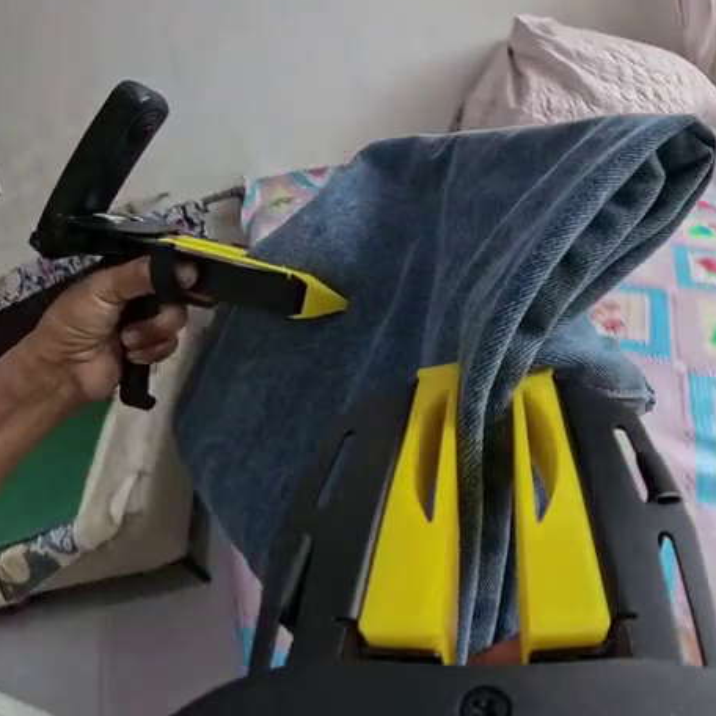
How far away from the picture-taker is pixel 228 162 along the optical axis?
67.60 inches

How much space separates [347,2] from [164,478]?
1.722m

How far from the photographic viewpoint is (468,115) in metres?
1.478

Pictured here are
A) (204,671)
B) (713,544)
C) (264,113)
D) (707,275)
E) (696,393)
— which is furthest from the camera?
(264,113)

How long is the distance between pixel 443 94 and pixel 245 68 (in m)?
0.796

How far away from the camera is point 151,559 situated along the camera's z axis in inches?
42.04

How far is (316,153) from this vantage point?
1.741m

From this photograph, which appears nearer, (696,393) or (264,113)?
(696,393)

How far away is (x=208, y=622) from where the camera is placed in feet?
3.537

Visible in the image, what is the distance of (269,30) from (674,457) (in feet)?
6.151

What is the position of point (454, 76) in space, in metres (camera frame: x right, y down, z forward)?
(0.325, -1.164, 1.604)

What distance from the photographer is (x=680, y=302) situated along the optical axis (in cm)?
61.3

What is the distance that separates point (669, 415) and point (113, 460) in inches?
49.50

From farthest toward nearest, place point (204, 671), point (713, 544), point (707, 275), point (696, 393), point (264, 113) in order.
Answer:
point (264, 113) > point (204, 671) > point (707, 275) > point (696, 393) > point (713, 544)

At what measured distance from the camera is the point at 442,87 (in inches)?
64.08

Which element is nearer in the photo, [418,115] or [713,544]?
[713,544]

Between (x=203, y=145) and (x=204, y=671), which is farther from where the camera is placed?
(x=203, y=145)

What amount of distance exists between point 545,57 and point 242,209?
1.154 meters

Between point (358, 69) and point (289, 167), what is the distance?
472 millimetres

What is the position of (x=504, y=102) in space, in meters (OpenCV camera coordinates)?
(0.432, -0.852, 1.277)

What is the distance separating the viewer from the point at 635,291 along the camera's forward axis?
0.669 m

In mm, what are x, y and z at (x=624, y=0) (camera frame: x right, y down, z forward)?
(1051, -1673, 1382)

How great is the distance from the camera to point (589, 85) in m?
1.141
